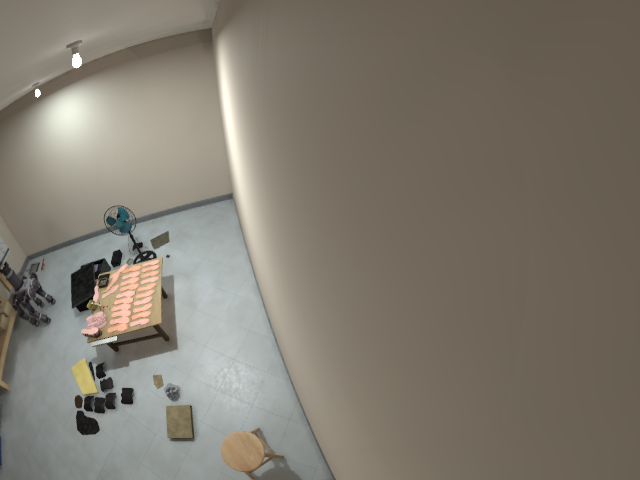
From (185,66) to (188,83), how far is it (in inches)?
9.34

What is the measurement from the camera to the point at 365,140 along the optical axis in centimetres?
17.1

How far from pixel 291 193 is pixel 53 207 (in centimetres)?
474.2

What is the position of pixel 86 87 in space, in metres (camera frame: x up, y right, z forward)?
(1.926, -2.950, 2.032)

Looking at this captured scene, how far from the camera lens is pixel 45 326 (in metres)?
2.029

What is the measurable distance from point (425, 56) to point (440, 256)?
10.2 cm

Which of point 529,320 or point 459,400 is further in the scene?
point 459,400

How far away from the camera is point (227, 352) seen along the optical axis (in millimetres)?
2234

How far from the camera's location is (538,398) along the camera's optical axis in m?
0.075

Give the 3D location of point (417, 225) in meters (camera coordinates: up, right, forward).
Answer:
(0.008, 0.055, 0.144)

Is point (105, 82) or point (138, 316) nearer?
point (138, 316)

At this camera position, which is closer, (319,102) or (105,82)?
(319,102)

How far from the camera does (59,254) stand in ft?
9.761

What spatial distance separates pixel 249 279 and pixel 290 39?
2843mm

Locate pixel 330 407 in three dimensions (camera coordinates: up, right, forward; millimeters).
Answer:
(-426, 27, 584)

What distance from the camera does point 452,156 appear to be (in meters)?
0.106

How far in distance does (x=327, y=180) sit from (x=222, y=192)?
4058 mm

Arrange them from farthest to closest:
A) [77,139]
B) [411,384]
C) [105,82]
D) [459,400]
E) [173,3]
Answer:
1. [77,139]
2. [105,82]
3. [173,3]
4. [411,384]
5. [459,400]

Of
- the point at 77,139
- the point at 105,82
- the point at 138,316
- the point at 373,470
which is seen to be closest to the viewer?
the point at 373,470

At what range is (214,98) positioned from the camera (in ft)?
9.762

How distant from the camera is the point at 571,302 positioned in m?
0.062

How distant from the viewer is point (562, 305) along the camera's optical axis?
0.066 metres

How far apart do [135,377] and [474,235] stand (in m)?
2.901
